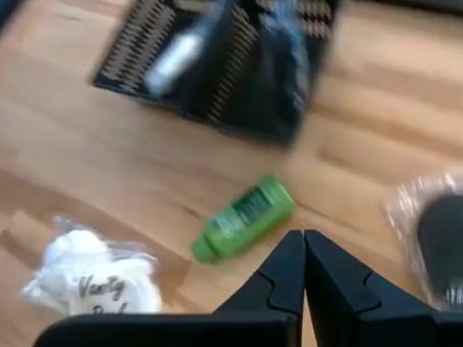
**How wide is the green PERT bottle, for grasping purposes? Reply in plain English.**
Around 3.5 centimeters across.

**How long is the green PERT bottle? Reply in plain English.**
Estimated 9.7 centimeters.

